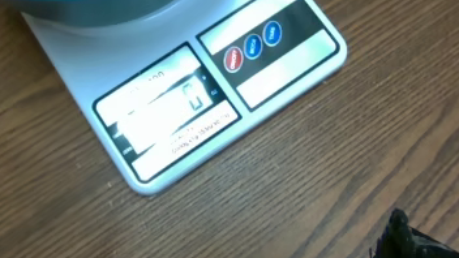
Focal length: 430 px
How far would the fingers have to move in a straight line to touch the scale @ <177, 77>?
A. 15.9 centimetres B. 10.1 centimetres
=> A.
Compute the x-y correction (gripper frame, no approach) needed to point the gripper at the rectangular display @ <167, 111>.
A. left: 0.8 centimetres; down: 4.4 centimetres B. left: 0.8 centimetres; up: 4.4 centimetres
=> A.
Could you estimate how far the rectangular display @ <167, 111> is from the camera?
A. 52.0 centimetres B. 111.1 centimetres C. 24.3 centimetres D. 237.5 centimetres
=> C.
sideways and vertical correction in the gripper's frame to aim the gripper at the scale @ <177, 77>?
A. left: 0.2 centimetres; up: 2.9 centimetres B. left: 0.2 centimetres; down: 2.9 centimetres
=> B.
